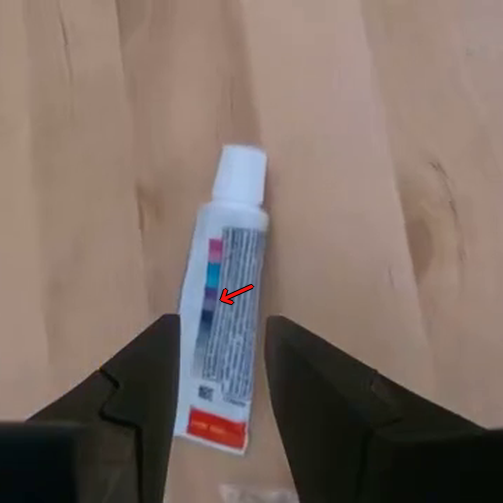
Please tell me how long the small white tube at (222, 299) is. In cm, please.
about 10.1 cm
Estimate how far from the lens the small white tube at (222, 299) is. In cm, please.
about 14.8 cm
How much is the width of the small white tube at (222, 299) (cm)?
about 2.5 cm
